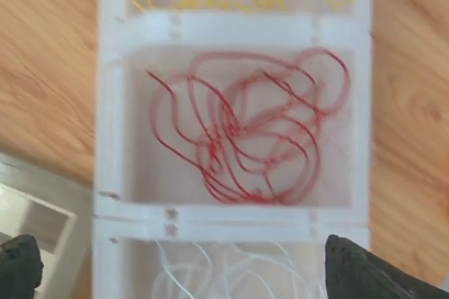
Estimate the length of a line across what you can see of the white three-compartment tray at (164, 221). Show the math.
Actual size ≈ 18.4 cm
Edges: (94, 171), (368, 175)
Apparent size = √((368 − 94)² + (175 − 171)²) = 274 px
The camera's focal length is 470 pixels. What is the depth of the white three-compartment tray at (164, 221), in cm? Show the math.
Distance from the camera = focal length × actual size ÷ apparent size = 470 × 18.4 ÷ 274 = 31.6 cm
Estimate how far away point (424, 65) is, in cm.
37.5
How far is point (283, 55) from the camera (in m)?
0.308
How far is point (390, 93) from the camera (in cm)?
37.4
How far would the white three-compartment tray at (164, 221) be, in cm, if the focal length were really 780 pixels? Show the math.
Distance from the camera = focal length × actual size ÷ apparent size = 780 × 18.4 ÷ 274 = 52.4 cm
